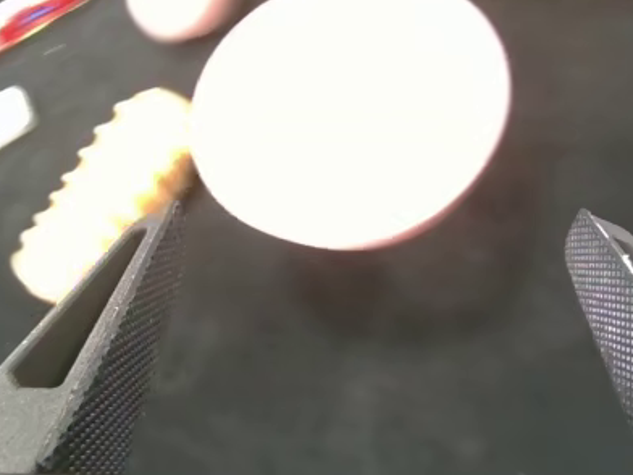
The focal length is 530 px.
**Question:** What's the depth to point x=228, y=470?
**Answer:** Around 28.1cm.

**Question:** Quick one: depth of the bowl @ x=349, y=109?
**Answer:** Around 27.4cm.

**Question:** Tell me: point x=197, y=5 or point x=194, y=365, which is nearer the camera?
**Answer:** Point x=194, y=365 sits closer.

